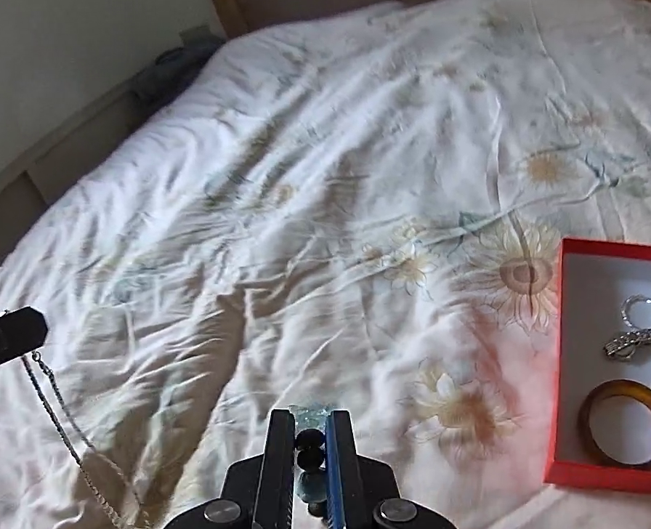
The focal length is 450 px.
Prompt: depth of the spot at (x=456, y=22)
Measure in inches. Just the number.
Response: 43.4

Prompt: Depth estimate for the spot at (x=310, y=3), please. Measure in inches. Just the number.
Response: 64.2

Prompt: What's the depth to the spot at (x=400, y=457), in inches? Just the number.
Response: 11.5

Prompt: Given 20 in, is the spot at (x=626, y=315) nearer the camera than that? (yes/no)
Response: yes

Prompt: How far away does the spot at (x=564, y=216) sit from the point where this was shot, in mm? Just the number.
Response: 427

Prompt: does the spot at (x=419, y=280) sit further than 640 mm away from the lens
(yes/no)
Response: no

